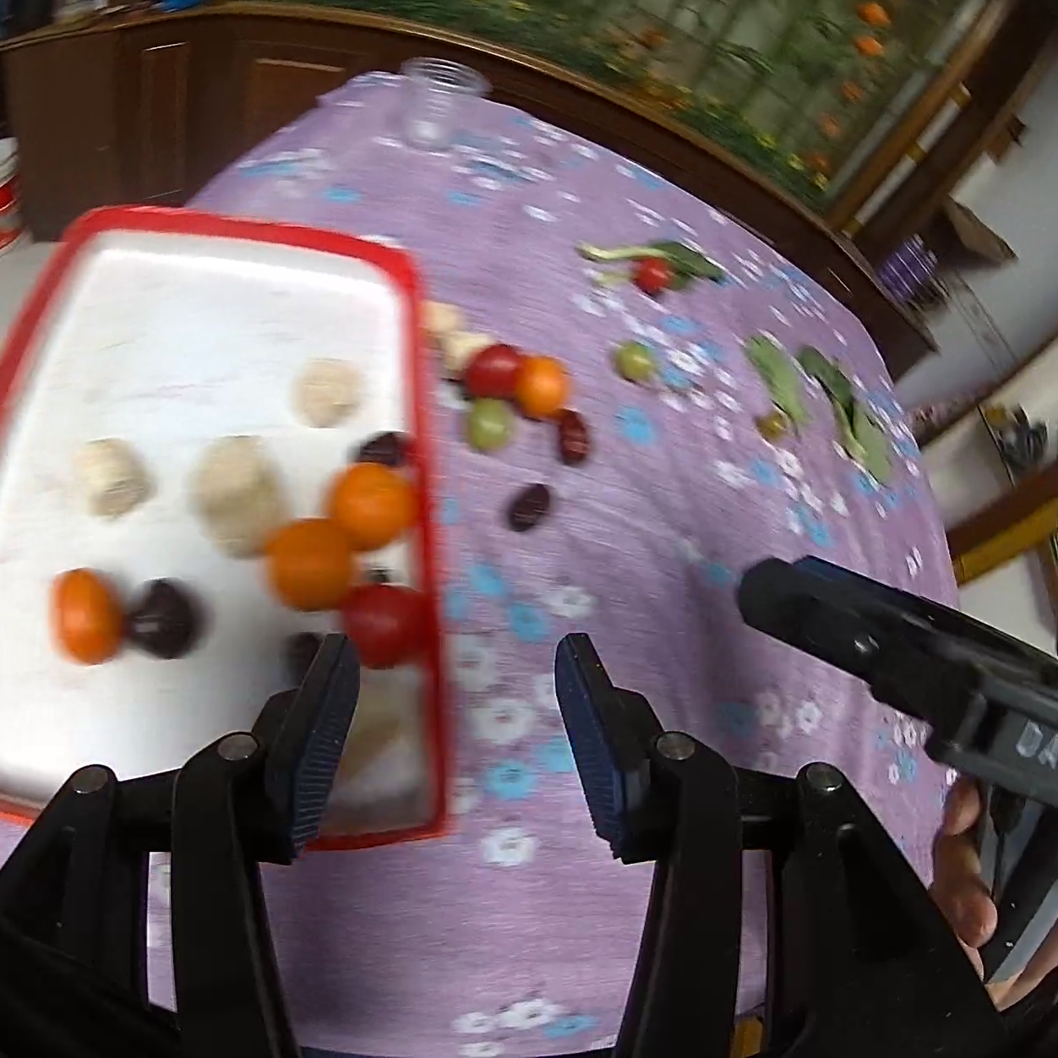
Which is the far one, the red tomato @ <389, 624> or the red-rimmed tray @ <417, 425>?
The red-rimmed tray.
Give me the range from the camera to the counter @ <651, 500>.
Around 0.291 meters.
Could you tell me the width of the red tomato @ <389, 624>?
Around 0.031 meters.
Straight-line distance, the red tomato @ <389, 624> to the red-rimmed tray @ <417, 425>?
Around 0.098 meters.
